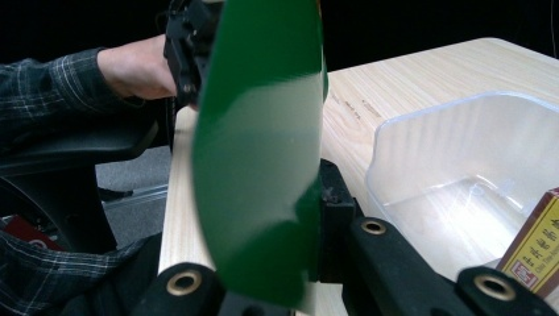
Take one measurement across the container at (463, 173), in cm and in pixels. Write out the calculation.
Real span ~ 13.1 cm
Edge pixels: (450, 103), (494, 262)
Span in the image = sqrt((494 - 450)**2 + (262 - 103)**2) = 165 px
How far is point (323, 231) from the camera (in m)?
0.079
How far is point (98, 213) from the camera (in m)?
0.449
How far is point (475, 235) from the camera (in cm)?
24.1
